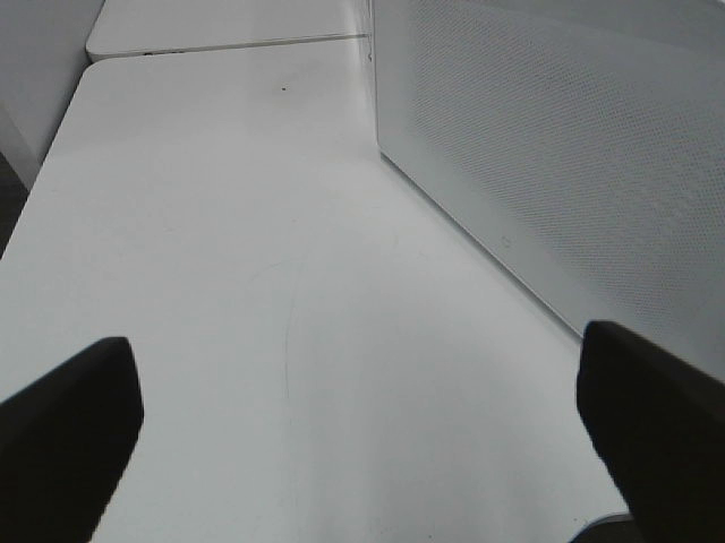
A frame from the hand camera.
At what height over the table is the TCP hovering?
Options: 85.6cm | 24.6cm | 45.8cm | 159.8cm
24.6cm
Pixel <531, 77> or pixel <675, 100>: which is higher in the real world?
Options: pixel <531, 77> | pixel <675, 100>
pixel <675, 100>
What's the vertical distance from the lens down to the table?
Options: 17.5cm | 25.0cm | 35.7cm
35.7cm
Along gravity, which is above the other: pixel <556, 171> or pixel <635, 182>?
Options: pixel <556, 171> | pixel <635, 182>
pixel <635, 182>
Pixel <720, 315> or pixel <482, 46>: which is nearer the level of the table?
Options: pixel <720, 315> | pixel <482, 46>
pixel <720, 315>
